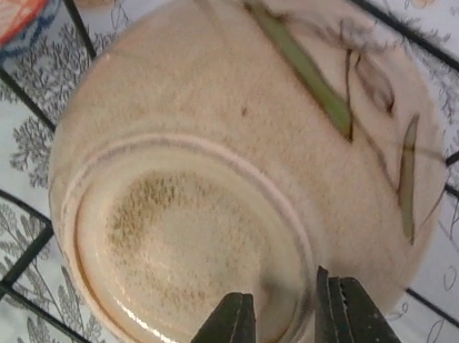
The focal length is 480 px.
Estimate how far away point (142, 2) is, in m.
0.23
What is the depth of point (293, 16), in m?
0.11
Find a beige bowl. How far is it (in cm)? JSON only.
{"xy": [217, 194], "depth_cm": 9.6}
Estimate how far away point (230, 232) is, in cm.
9.8
